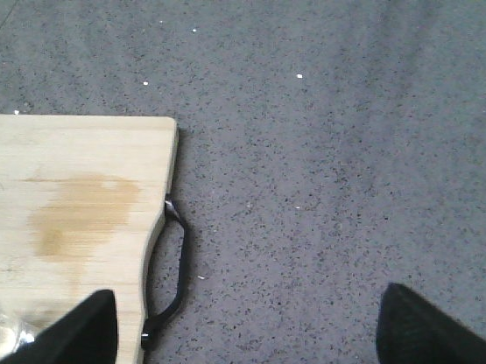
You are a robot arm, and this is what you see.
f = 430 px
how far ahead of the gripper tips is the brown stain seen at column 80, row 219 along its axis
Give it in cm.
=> about 18.6 cm
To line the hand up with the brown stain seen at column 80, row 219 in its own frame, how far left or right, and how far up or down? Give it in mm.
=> 121 mm left, 49 mm down
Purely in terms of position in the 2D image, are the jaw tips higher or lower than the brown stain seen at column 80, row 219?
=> lower
